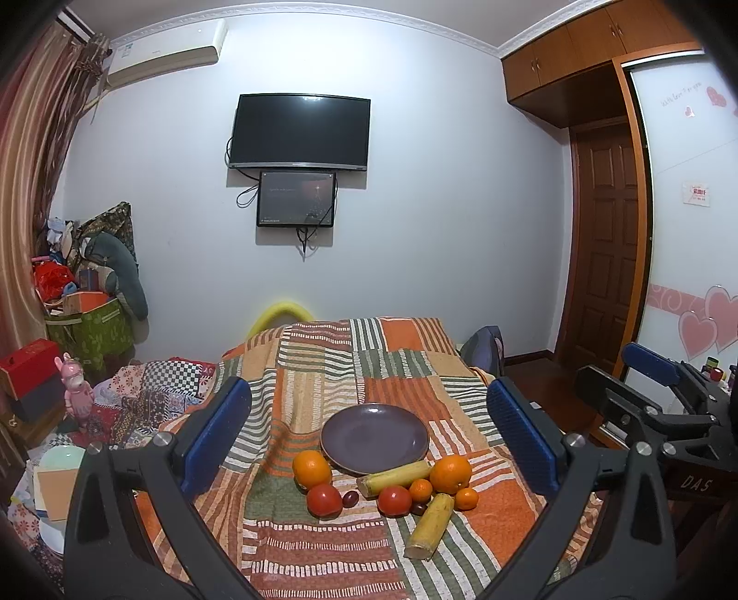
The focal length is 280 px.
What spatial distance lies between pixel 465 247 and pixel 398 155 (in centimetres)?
69.6

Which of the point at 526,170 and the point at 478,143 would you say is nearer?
the point at 478,143

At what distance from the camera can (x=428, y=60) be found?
53.14 inches

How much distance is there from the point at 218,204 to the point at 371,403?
1291mm

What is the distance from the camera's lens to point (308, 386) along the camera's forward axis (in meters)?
0.618

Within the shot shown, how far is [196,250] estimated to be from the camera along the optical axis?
1309mm

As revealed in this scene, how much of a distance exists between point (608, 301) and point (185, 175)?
2839 millimetres

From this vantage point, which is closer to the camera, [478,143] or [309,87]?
[309,87]

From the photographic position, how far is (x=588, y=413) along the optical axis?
4.285ft

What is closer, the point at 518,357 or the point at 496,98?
the point at 496,98

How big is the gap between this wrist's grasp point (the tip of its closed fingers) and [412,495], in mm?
308

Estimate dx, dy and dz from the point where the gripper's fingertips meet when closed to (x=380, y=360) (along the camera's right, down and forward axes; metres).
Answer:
(0.029, 0.134, 0.619)

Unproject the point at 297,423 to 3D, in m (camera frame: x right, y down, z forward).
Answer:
(-0.144, 0.249, 0.513)

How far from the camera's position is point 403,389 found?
642 millimetres

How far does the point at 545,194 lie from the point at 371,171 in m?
1.404

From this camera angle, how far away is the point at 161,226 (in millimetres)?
1218

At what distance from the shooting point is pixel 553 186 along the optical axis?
1796 millimetres

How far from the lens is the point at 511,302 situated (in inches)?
74.84

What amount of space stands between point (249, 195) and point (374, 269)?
80.1cm

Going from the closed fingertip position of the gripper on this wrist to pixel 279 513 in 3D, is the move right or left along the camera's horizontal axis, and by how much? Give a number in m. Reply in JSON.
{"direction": "left", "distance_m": 0.123}

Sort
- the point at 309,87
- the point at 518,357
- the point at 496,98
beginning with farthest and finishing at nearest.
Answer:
the point at 518,357 > the point at 496,98 > the point at 309,87

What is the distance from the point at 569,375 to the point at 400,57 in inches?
102.77

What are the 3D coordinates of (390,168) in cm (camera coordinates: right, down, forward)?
(11.7, -72.6, 147.6)

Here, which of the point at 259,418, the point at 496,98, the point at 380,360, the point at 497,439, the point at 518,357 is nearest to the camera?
the point at 497,439

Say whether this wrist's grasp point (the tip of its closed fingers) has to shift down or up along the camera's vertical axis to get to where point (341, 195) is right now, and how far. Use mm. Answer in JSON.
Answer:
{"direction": "up", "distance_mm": 581}

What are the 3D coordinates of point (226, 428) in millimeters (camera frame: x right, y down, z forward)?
(-53, 48, 87)

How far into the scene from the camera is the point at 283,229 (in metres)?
1.412
